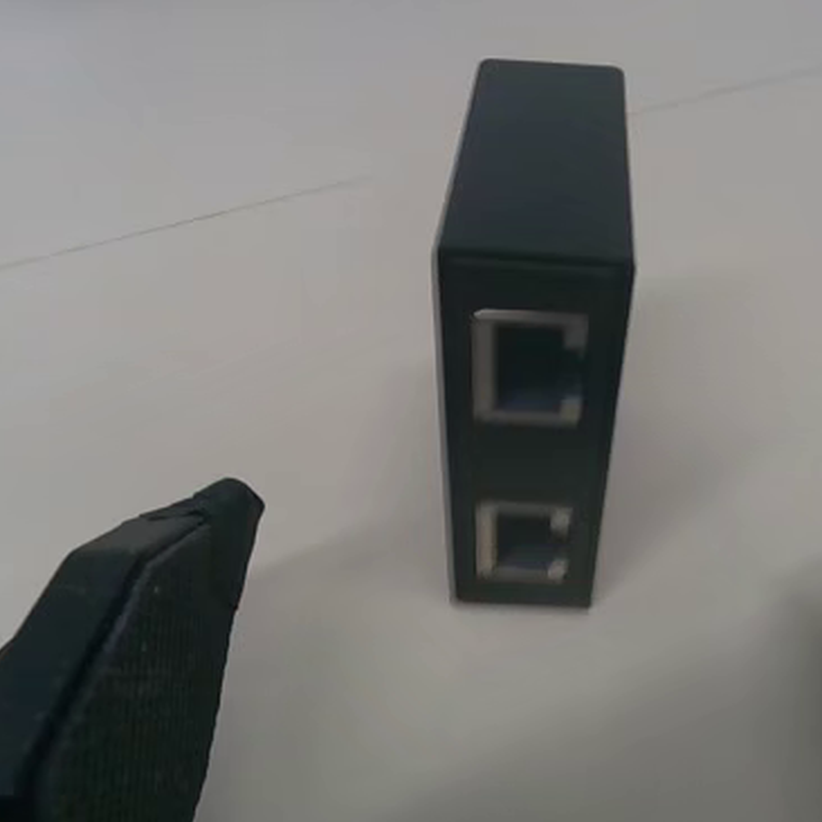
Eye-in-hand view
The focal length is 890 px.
How long is the small black box, measured along its longest visible side? Roughly is fine. Don't use digits.
Answer:
three inches
Please tell me the depth of the small black box as seen from the camera. Roughly is fine. Don't use digits.
Answer:
four inches
